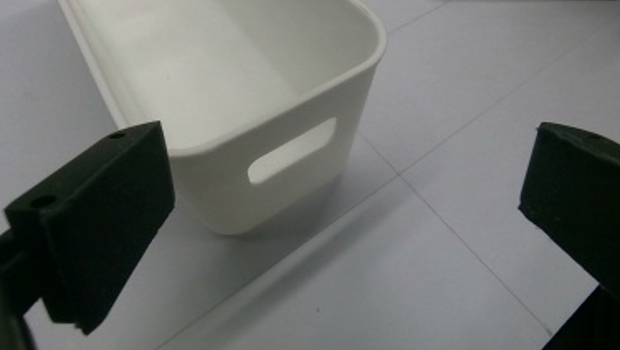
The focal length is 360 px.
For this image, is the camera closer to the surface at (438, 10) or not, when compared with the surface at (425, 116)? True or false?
False
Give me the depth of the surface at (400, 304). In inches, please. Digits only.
6.9
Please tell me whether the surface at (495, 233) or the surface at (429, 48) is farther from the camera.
surface at (429, 48)
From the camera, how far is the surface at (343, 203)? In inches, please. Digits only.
7.9
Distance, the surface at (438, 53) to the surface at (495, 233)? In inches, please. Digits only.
5.4
